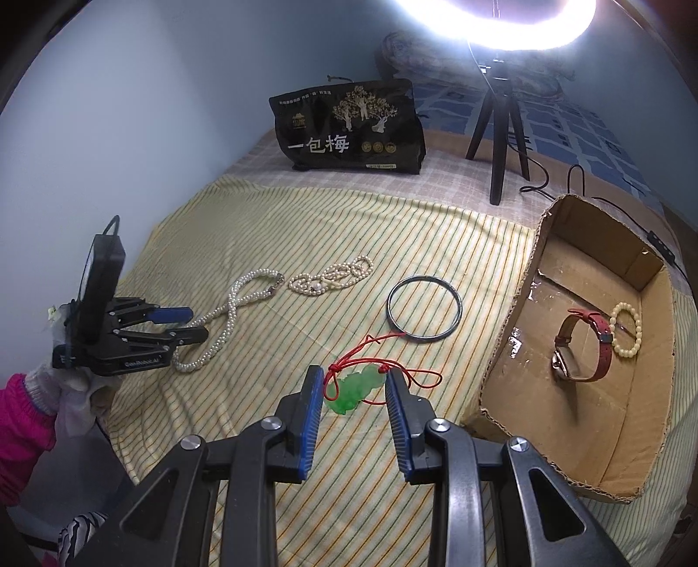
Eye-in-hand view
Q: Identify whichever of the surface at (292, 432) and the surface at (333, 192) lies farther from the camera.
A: The surface at (333, 192).
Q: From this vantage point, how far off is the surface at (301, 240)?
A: 32.6 cm.
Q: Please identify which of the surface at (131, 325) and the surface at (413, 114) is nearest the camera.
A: The surface at (131, 325).
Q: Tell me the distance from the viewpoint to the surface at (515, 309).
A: 16.6 cm.
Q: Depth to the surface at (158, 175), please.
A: 39.0 cm.
